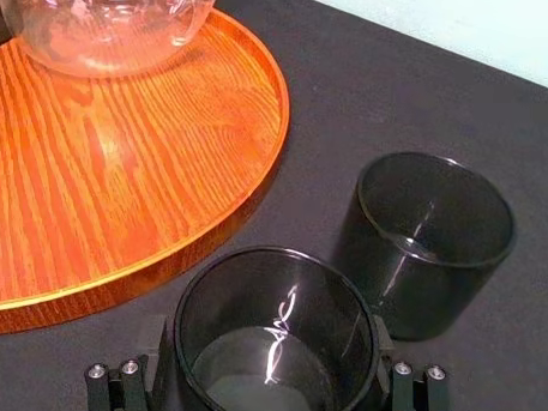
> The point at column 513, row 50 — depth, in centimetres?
39.2 centimetres
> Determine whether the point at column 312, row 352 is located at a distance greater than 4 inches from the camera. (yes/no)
Yes
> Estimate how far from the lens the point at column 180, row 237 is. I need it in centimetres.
23.7 centimetres
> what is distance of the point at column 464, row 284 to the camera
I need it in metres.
0.183 metres
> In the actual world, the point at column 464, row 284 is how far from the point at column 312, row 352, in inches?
2.5 inches
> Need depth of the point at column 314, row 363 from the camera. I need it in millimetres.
192 millimetres
